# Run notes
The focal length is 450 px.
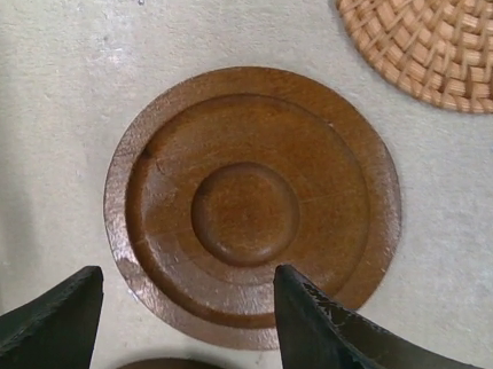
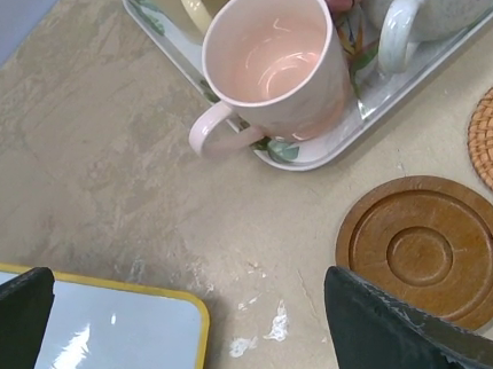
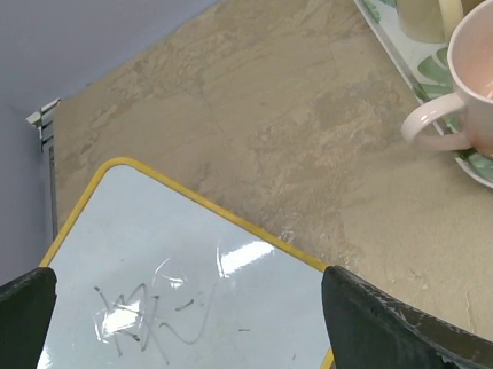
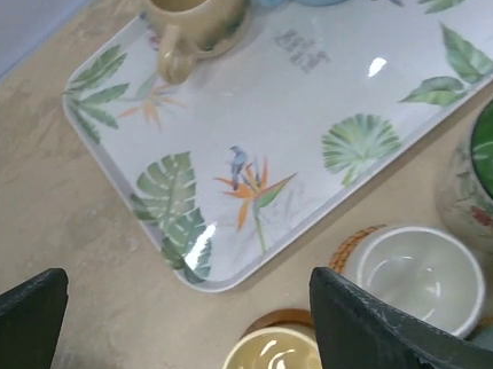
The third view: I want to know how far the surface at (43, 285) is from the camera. The surface at (43, 285) sits about 13.0 cm away.
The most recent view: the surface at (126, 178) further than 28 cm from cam yes
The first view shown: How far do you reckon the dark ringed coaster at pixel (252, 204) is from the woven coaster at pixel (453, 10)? They're about 9.4 cm apart.
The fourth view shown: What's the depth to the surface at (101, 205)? I'd estimate 46.8 cm.
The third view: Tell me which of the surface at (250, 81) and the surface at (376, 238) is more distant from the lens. Looks like the surface at (250, 81).
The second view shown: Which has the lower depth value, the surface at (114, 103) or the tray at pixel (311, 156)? the tray at pixel (311, 156)
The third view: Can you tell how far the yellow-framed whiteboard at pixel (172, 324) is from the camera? It's about 30.2 cm away.
